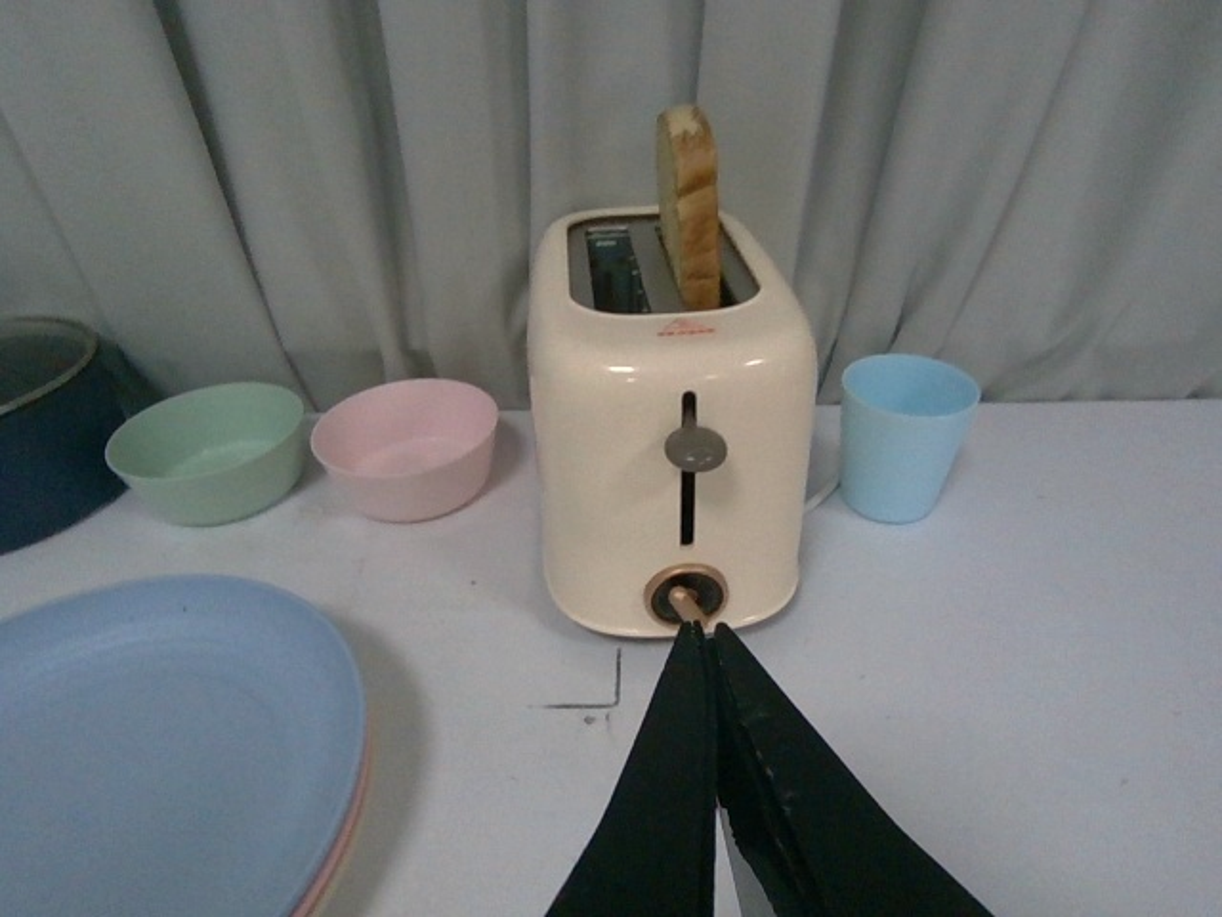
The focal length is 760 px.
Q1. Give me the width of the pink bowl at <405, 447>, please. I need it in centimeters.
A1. Roughly 11 centimeters.

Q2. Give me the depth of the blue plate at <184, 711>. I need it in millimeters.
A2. 350 millimeters or so.

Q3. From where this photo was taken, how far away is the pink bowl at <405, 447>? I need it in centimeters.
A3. I'd say 53 centimeters.

